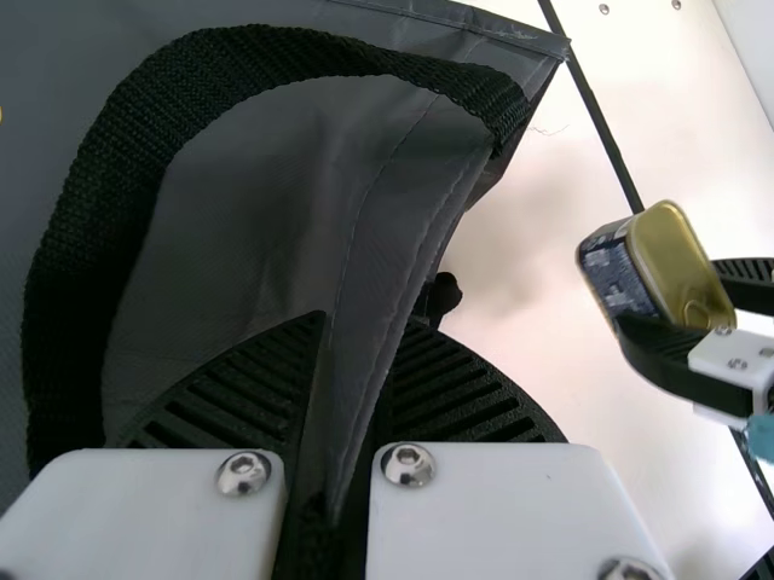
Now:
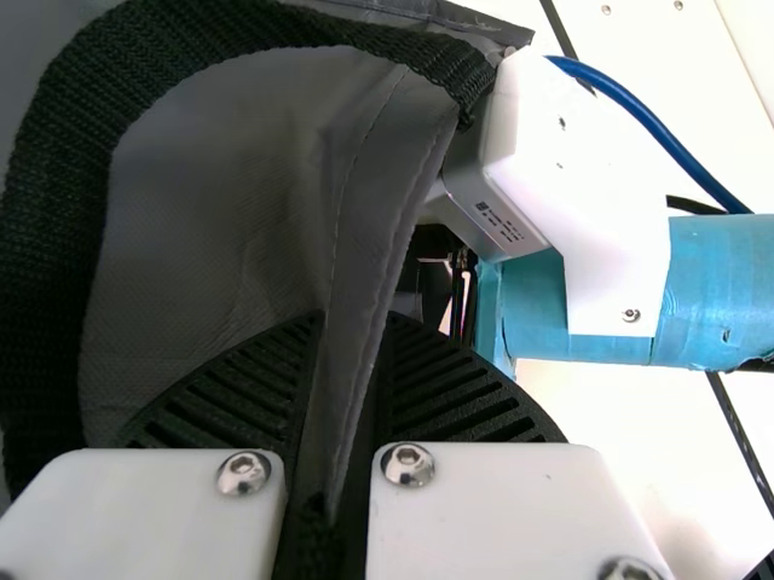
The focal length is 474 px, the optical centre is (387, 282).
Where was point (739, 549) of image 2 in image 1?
[738, 548]
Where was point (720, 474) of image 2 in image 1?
[719, 473]
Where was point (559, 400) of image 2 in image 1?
[559, 400]
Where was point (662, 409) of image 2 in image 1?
[661, 408]
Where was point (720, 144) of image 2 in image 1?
[718, 144]
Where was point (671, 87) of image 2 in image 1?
[670, 88]
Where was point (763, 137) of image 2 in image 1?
[761, 137]
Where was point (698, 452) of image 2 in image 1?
[697, 452]
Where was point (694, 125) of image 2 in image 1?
[693, 125]
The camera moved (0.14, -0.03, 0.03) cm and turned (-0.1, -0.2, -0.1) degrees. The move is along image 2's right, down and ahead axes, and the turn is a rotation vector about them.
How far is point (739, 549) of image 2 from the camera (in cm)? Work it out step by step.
In image 1: (738, 548)
Lens distortion: small
Corrected for the turn = (738, 548) rotated by (0.1, 0.2, 0.1) degrees = (740, 548)
Shift in x = 740 - 739 = 1 px, too small to triangulate
Depth by eye ≈ 42.6 cm
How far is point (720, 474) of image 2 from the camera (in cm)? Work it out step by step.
In image 1: (719, 473)
Lens distortion: small
Corrected for the turn = (719, 473) rotated by (0.1, 0.2, 0.1) degrees = (721, 473)
Shift in x = 721 - 720 = 1 px, too small to triangulate
Depth by eye ≈ 43.7 cm
